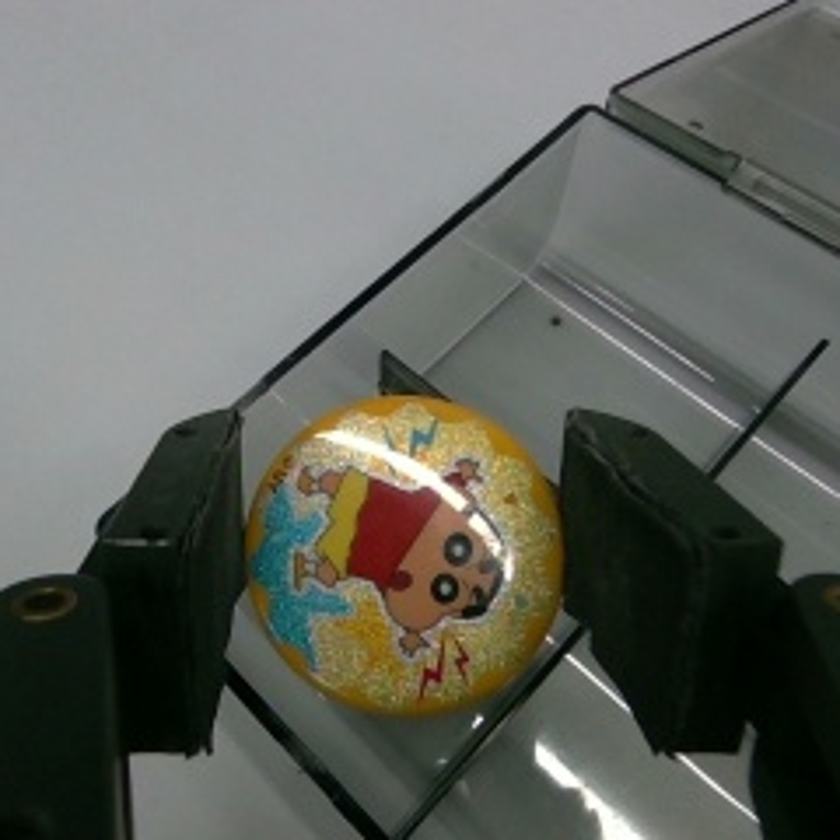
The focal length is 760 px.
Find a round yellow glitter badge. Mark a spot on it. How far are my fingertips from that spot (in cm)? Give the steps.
Where the fingertips would meet: at (395, 463), depth ≈ 11.2 cm
Round yellow glitter badge: at (404, 533), depth ≈ 9.1 cm
Ahead = object depth - fingertip depth = 9.1 - 11.2 = -2.1 cm
Right of the fingertips ≈ -0.1 cm
Down from the fingertips ≈ 0.7 cm
Total distance = sqrt(ahead^2 + right^2 + down^2) = sqrt((-2.1)^2 + (-0.1)^2 + 0.7^2) = 2.2 cm
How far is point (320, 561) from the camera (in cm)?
9.2
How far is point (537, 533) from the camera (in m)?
0.092
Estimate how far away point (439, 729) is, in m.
0.138
